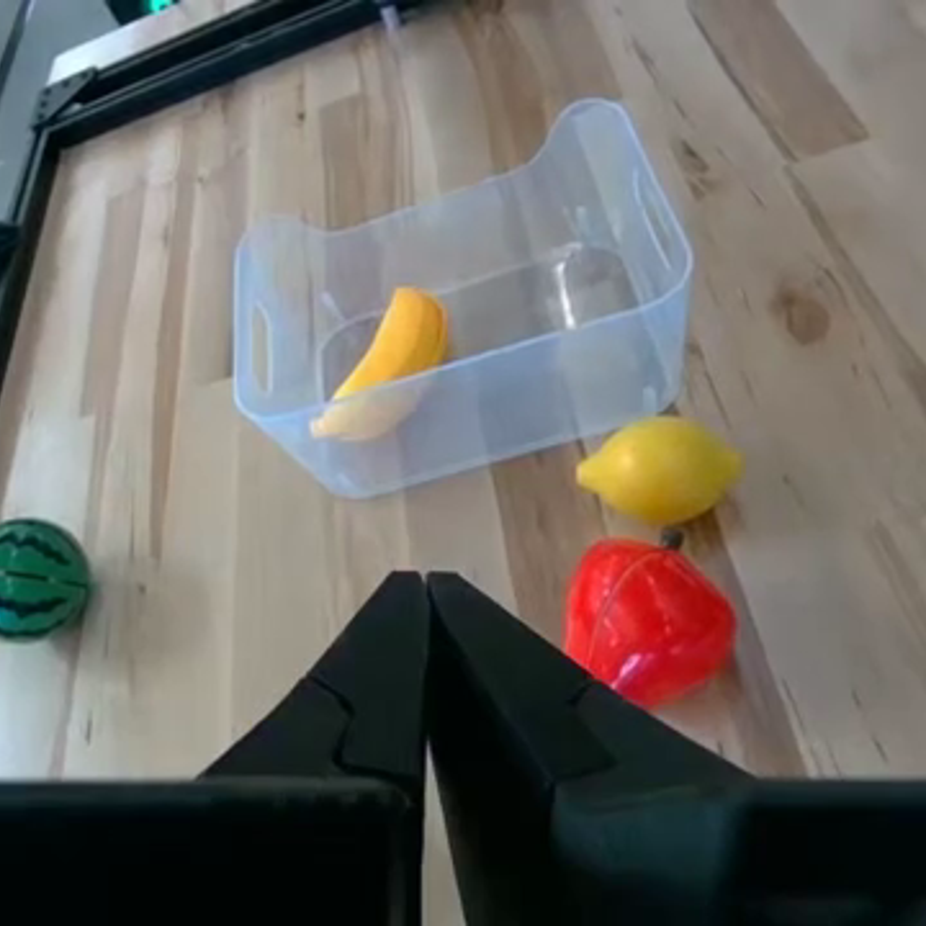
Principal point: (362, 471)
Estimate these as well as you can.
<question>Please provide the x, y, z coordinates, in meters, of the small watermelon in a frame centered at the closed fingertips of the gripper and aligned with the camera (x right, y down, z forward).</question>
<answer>(-0.172, 0.032, 0.292)</answer>
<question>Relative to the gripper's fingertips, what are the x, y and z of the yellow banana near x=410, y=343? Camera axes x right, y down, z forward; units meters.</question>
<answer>(0.014, -0.082, 0.300)</answer>
